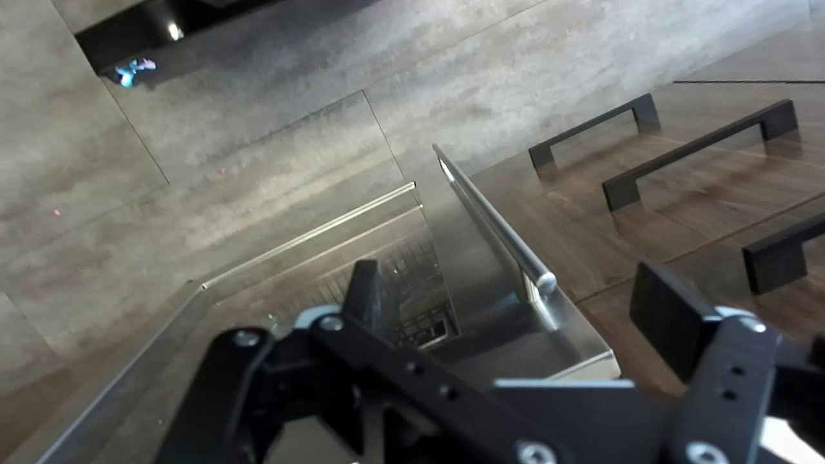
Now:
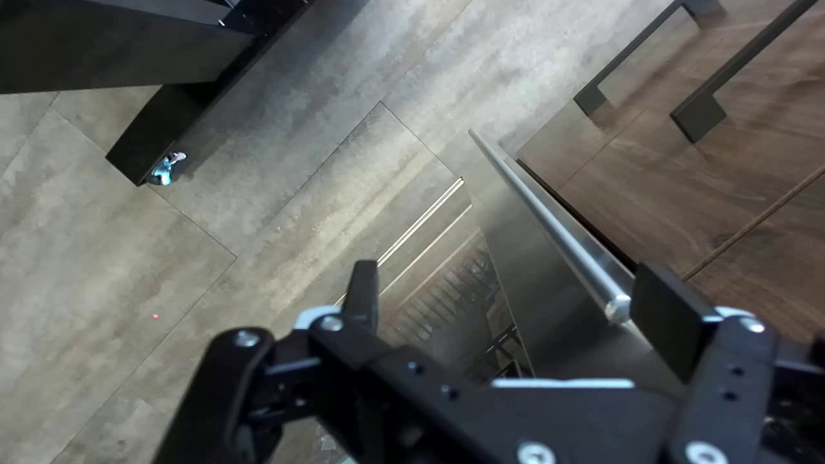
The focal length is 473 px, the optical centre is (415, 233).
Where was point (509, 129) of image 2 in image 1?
[465, 157]
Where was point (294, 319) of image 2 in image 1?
[205, 261]
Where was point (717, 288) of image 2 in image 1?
[600, 310]
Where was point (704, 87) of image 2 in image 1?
[630, 172]
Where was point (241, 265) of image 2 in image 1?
[170, 192]
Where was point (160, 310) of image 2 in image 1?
[65, 208]
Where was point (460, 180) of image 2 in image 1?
[411, 185]
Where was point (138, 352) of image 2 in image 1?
[21, 244]
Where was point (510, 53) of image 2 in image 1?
[487, 93]
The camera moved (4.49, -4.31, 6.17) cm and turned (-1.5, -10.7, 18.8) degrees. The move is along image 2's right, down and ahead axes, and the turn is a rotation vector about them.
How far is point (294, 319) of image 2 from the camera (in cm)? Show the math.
Match in image 1: (205, 261)
Lens distortion: small
Corrected for the turn = (205, 261) rotated by (1.5, 10.7, -18.8) degrees = (319, 296)
Disparity in x = 319 - 294 = 25 px
Pixels from centre = 319 - 415 = -96 px
Depth = (focal length * move right - pixels from centre * move ahead) / disparity = (473 * 4.49 - (-96) * 6.17) / 25 = (2123.77 - (-592.32)) / 25 = 2716.09 / 25 = 108.6 cm
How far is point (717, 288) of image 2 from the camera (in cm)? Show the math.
Match in image 1: (600, 310)
Lens distortion: small
Corrected for the turn = (600, 310) rotated by (1.5, 10.7, -18.8) degrees = (724, 219)
Disparity in y = 219 - 288 = -69 px
Pixels from centre = 219 - 233 = -14 px
Depth = (focal length * move down - pixels from centre * move ahead) / disparity = (473 * (-4.31) - (-14) * 6.17) / (-69) = (-2038.63 - (-86.38)) / (-69) = -1952.25 / (-69) = 28.3 cm
